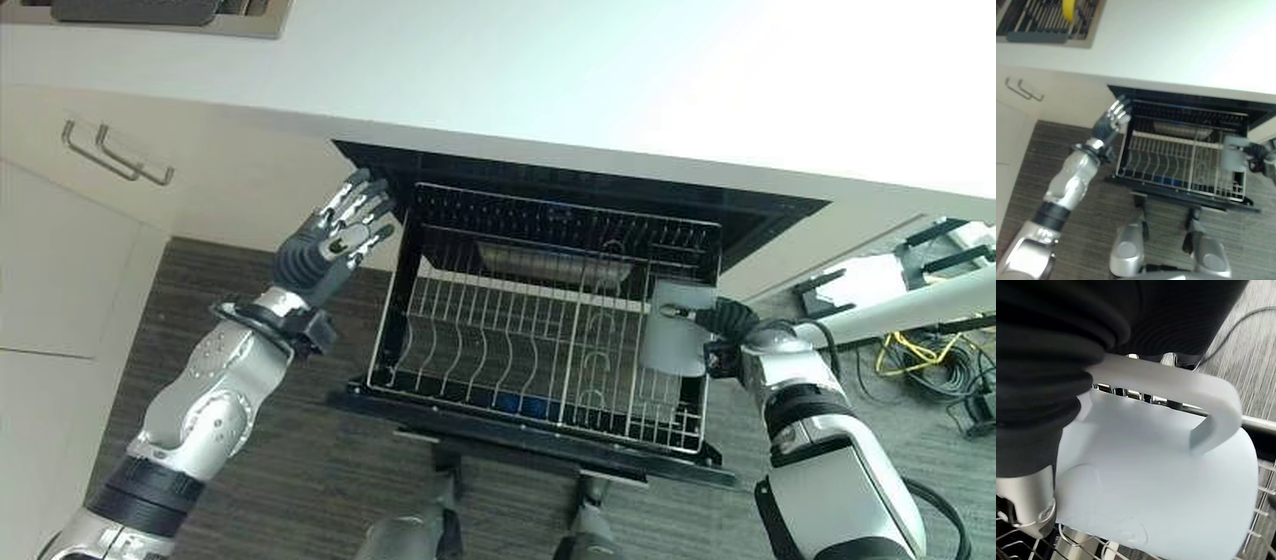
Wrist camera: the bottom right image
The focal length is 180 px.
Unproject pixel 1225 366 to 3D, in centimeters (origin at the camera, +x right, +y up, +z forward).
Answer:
(28.6, 17.2, 60.9)

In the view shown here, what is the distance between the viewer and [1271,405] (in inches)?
21.33

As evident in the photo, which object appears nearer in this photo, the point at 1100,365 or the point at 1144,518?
the point at 1100,365

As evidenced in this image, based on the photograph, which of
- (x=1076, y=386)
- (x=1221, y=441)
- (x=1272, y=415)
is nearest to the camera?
(x=1076, y=386)

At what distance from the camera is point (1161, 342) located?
0.069 metres

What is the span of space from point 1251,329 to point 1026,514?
2.440ft

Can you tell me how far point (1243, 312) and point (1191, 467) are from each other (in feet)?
2.345

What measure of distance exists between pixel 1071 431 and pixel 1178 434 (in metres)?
0.060

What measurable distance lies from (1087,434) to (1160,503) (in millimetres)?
54

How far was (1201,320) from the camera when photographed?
6.3cm

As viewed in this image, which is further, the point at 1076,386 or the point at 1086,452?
the point at 1086,452

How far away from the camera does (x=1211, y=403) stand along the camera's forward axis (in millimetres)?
64

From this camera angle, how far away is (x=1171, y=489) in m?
0.094

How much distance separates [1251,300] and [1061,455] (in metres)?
0.778

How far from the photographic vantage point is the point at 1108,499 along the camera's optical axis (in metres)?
0.095

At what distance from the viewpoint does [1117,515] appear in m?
0.096

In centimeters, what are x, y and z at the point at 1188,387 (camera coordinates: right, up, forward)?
(1.7, 1.1, 6.2)

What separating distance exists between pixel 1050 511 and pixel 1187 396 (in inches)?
3.03

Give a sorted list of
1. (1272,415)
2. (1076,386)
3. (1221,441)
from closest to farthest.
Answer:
1. (1076,386)
2. (1221,441)
3. (1272,415)

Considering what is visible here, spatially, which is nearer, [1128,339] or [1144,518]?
[1128,339]

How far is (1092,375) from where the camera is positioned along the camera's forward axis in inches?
2.41

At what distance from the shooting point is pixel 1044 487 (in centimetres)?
7.0

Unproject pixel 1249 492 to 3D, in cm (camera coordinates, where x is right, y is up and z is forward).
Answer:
(6.0, -3.8, 9.6)
